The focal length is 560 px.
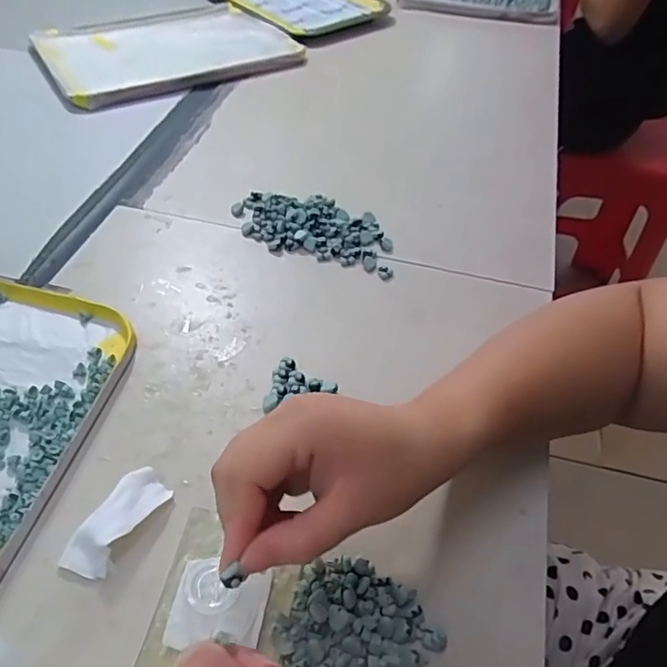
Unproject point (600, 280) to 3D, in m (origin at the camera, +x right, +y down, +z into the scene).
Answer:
(0.820, -0.145, 1.851)

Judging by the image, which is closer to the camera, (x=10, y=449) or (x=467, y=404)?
(x=467, y=404)

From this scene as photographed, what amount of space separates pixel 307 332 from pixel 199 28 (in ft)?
2.026

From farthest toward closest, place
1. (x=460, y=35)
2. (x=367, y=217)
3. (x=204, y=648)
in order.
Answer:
(x=460, y=35), (x=367, y=217), (x=204, y=648)

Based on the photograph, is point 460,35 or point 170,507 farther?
point 460,35

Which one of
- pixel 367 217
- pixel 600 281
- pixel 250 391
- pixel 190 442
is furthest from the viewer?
pixel 600 281

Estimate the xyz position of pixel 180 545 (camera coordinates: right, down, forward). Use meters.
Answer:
(-0.087, 0.121, 0.298)

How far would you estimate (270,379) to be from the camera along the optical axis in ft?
1.306

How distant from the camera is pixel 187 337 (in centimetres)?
42.2

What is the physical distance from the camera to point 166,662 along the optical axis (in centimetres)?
25.2

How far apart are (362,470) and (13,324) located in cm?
31.7

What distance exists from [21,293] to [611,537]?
38.99 inches

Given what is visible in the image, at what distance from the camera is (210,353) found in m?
0.412

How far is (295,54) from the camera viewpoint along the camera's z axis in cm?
79.4

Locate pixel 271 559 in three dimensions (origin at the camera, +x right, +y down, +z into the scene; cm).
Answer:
(-2.6, 9.5, 22.3)

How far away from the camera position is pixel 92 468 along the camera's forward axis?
13.19 inches

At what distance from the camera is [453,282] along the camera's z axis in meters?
0.498

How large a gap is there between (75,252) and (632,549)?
0.991m

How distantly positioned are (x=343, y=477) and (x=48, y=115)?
23.48 inches

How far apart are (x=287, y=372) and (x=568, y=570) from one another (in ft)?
0.921

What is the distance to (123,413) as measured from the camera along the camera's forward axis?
36.7 cm

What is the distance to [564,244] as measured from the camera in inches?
74.64

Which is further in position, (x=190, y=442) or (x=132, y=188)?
(x=132, y=188)
